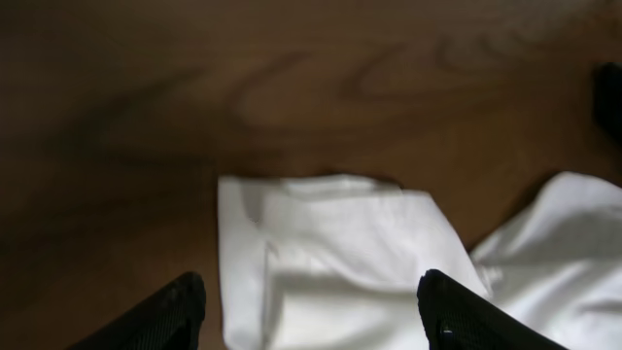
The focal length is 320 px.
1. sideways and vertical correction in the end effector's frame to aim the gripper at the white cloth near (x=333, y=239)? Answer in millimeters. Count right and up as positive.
[+14, -55]
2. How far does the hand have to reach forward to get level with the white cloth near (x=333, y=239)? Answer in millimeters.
95
